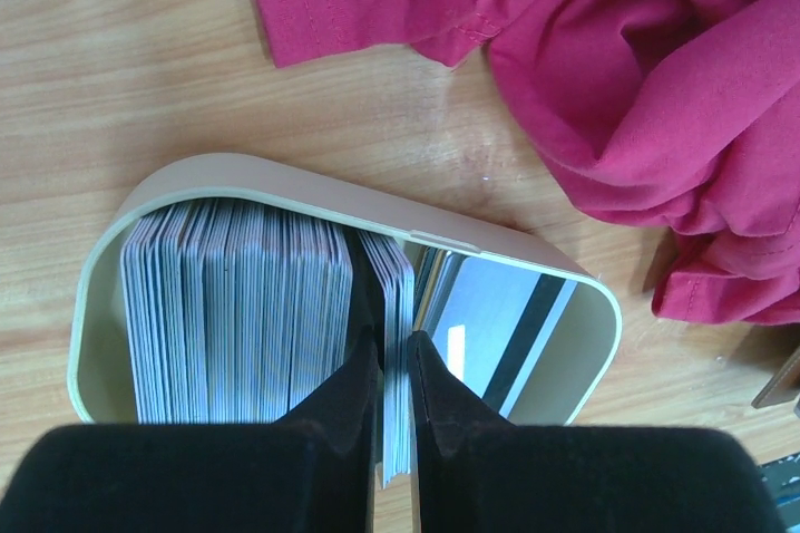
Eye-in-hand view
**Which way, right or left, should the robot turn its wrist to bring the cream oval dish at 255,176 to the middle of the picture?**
left

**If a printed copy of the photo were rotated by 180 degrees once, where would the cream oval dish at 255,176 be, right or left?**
right

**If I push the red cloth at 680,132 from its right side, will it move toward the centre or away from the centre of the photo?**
toward the centre

